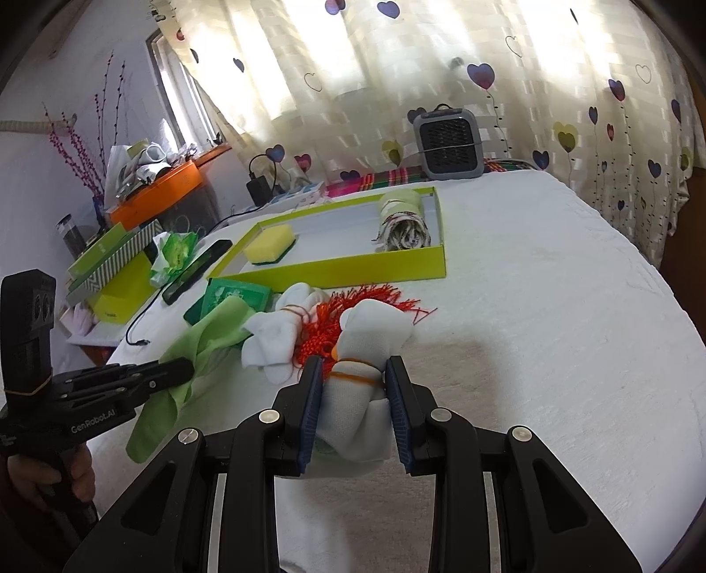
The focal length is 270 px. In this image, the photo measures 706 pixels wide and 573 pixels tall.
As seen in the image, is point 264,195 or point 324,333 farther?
point 264,195

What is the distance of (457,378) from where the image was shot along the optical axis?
0.513 feet

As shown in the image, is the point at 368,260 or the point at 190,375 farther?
the point at 368,260

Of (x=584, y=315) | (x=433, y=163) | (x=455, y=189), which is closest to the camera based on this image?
(x=584, y=315)

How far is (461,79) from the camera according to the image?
408 mm

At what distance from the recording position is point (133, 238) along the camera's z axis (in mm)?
428

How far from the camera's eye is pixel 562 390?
0.120 meters

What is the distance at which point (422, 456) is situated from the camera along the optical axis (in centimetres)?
6.5

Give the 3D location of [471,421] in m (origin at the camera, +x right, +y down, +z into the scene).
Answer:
(0.068, 0.071, 0.132)

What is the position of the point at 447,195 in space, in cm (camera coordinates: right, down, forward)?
(14.5, -15.1, 37.0)

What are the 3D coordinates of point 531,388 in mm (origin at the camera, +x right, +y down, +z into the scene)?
(109, 57, 131)

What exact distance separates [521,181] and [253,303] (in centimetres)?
42.9

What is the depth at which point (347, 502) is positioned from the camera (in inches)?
4.55

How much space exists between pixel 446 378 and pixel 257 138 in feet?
2.091

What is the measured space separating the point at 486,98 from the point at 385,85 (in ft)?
0.744

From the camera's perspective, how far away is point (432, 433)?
0.238 ft

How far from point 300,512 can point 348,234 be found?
1.012 feet

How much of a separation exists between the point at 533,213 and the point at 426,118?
0.258m

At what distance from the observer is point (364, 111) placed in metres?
0.504

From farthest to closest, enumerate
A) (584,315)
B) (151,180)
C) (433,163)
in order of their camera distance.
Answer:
1. (151,180)
2. (433,163)
3. (584,315)

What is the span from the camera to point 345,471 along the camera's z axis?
95 millimetres

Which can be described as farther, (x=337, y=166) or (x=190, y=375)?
(x=337, y=166)
